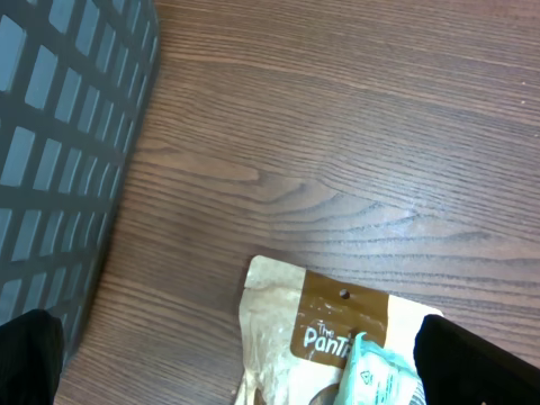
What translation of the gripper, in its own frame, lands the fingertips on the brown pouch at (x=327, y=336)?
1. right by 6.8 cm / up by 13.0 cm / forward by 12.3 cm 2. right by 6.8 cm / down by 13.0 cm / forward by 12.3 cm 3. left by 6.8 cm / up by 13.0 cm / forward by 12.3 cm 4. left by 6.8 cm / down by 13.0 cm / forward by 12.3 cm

2

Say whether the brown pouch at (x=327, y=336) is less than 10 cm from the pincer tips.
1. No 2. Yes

1

